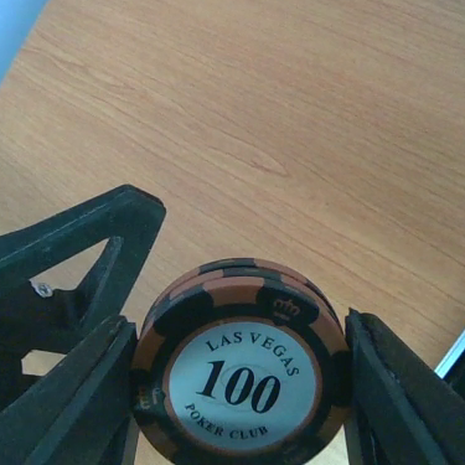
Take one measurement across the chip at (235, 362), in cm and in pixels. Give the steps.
Actual size ~ 3.8 cm
Endpoints: (133, 362), (349, 362)
Size in the image = 349 - 133 = 216 px
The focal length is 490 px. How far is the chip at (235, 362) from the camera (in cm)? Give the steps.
Distance = focal length * actual size / size in the image = 490 * 3.8 / 216 = 8.6 cm
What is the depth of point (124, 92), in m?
0.418
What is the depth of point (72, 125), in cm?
43.6
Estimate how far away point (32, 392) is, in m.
0.061
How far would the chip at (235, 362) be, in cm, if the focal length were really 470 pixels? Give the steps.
Distance = focal length * actual size / size in the image = 470 * 3.8 / 216 = 8.3 cm
